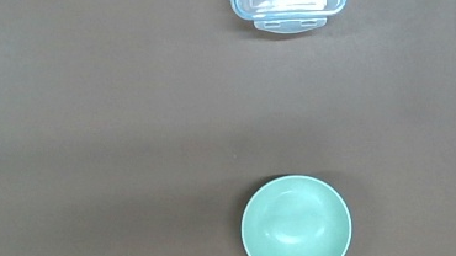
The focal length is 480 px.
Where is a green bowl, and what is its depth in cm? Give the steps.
Position in the image: (296, 230)
Edge pixels: (242, 229), (350, 229)
Apparent size = 350 - 242 = 108 px
Real size: about 13.7 cm
Distance = focal length * real size / apparent size = 480 * 13.7 / 108 = 60.9 cm
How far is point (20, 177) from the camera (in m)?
0.633
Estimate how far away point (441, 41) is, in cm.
61.4
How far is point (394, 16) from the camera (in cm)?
61.1
